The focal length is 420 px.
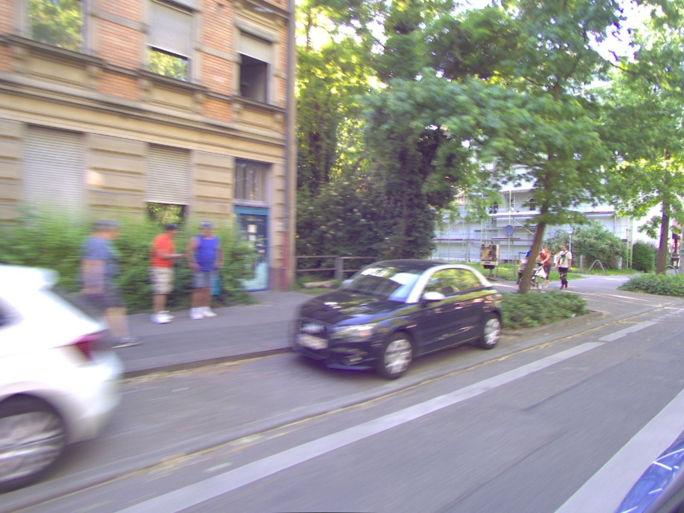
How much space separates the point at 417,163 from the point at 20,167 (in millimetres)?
11273

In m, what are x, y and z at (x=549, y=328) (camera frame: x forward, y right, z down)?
(8.88, 4.24, 1.43)

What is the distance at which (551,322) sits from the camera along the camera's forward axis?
29.9 feet

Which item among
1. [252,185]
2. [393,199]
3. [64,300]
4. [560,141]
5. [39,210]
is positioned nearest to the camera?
[64,300]

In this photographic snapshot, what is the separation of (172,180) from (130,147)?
1.21m

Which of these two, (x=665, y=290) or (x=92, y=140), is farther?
(x=665, y=290)

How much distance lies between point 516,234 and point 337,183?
25699 mm

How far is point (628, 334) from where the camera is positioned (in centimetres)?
854

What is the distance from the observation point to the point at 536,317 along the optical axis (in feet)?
30.8

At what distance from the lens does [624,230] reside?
1287 inches

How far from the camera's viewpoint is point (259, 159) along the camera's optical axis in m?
11.7

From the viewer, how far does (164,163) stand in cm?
1006

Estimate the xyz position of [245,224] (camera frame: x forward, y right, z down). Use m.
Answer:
(11.70, -2.69, -0.87)

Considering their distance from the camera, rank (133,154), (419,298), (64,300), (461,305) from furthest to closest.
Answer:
(133,154)
(461,305)
(419,298)
(64,300)

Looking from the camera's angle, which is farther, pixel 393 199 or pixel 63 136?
pixel 393 199

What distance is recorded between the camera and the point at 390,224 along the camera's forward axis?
1545 cm

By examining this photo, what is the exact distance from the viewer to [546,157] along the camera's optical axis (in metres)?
8.93

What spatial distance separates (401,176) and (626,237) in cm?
2483

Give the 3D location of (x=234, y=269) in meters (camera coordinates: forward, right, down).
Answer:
(9.57, -2.45, 0.29)

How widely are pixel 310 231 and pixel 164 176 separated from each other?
713 centimetres

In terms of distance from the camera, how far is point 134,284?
811cm

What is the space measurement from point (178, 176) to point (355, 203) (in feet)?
21.7

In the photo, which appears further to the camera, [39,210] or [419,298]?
[39,210]
